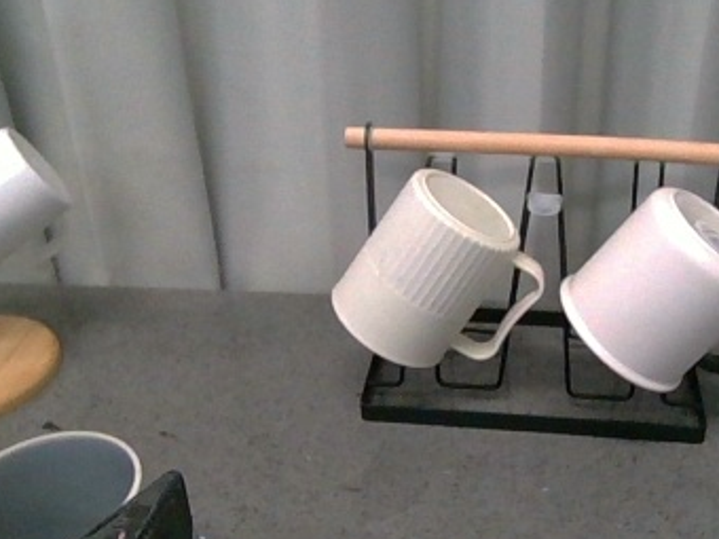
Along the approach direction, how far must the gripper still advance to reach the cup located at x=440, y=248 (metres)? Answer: About 0.347 metres.
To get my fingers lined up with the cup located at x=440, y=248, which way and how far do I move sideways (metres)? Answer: 0.014 metres to the left, more or less.
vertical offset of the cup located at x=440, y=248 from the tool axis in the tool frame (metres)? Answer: It's 0.138 metres down in the gripper's frame.
